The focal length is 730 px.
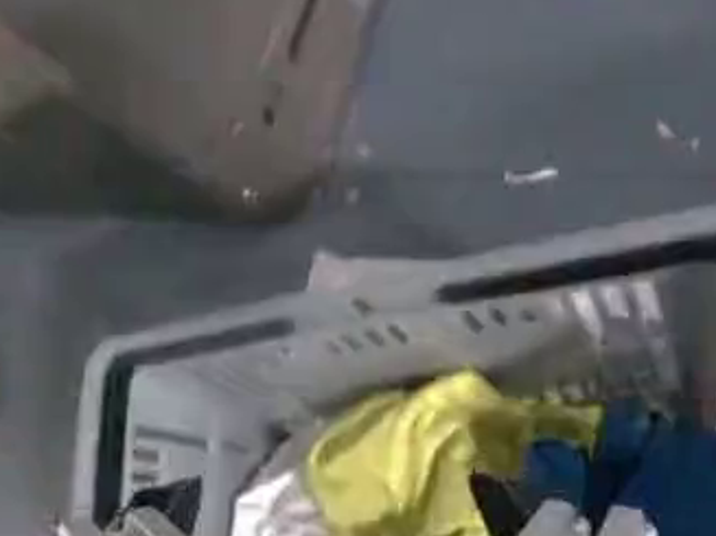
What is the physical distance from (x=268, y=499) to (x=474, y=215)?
0.994ft

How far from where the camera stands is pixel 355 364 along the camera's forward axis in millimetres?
468

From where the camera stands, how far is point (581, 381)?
1.558 feet

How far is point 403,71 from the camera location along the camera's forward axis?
742 millimetres

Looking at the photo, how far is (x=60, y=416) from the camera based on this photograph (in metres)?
0.743

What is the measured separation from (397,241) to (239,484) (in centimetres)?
26.3

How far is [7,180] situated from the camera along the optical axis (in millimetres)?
764

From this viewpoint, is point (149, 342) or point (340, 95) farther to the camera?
point (340, 95)

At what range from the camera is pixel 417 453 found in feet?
1.515

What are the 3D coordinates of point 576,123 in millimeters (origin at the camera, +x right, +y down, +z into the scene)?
(185, -122, 641)

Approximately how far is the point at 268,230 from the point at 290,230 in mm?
24

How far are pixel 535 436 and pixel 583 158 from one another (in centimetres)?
25.5

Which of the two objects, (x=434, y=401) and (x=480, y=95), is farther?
(x=480, y=95)

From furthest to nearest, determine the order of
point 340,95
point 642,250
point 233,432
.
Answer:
point 340,95 > point 233,432 > point 642,250

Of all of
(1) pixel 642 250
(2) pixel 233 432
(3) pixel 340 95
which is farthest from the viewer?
(3) pixel 340 95

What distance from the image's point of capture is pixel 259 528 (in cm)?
53.0

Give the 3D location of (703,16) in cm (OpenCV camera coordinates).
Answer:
(28.2, -20.4, 62.7)

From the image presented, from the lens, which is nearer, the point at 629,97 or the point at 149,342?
the point at 149,342

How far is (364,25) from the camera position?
2.551 feet

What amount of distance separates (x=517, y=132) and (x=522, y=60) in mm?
74

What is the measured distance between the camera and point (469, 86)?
0.700 meters

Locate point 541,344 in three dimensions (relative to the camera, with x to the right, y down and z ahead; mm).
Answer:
(109, 46, 438)

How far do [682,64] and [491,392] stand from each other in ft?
1.096
